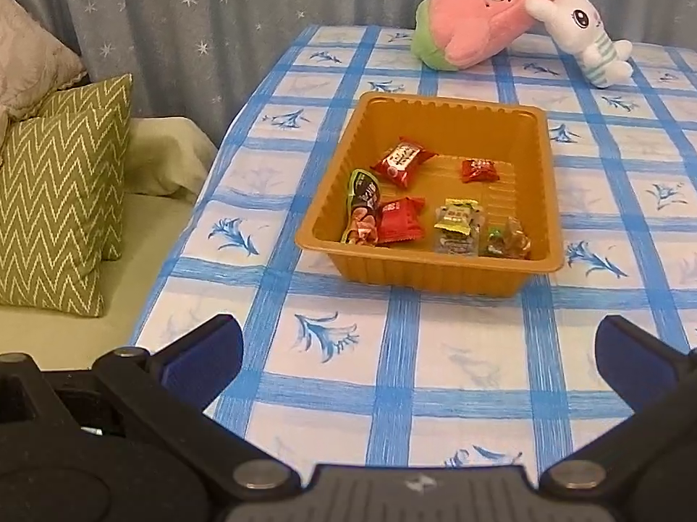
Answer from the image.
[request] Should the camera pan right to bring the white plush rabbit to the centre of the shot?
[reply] yes
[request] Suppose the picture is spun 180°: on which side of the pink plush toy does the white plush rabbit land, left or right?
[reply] left
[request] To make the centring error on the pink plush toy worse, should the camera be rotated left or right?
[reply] left
